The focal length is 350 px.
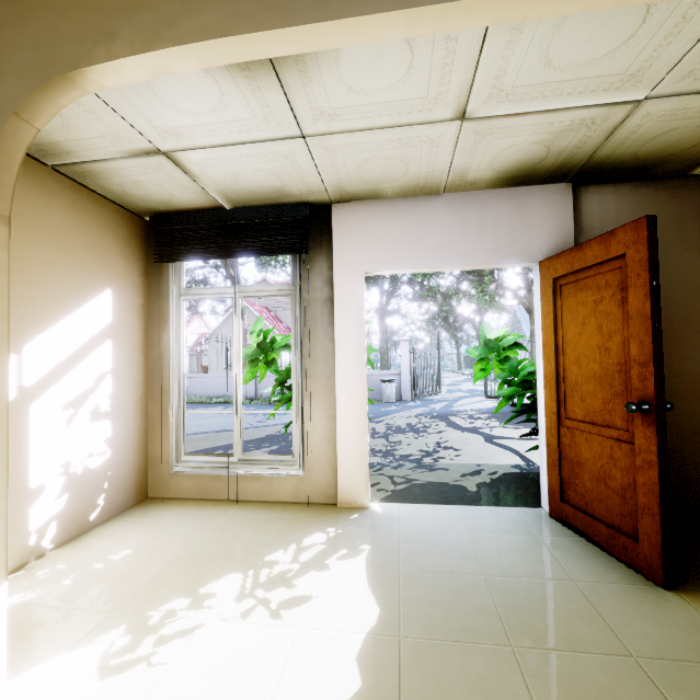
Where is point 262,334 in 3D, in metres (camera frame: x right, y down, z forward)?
(-1.05, -0.18, 4.20)

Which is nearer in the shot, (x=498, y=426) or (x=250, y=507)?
(x=250, y=507)

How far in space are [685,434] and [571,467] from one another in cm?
106

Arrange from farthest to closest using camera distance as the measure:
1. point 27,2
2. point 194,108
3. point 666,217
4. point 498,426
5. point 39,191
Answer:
point 498,426 → point 666,217 → point 39,191 → point 194,108 → point 27,2

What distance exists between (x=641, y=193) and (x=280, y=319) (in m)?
31.1

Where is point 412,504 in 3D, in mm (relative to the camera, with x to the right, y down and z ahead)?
(563, 1395, 3159)

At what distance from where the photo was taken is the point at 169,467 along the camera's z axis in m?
3.42

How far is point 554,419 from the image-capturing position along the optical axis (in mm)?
2778

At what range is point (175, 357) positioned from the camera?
3.43 meters

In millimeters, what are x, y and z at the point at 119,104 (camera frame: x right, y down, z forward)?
(-1289, -1374, 1968)

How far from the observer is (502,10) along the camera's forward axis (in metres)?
1.10

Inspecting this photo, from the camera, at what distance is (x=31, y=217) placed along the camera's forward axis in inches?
94.7

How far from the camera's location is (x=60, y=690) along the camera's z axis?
1.41 metres

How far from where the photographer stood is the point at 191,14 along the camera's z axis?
3.92 ft

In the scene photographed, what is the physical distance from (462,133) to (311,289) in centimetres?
170

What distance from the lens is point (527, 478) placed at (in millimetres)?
3784

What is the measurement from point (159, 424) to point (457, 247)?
10.7ft

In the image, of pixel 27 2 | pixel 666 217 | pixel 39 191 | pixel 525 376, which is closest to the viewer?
pixel 27 2

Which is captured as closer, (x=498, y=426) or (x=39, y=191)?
(x=39, y=191)

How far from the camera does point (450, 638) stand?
64.3 inches

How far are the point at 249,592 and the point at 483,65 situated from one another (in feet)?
10.1

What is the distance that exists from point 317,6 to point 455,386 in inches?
849

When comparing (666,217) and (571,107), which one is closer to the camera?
(571,107)
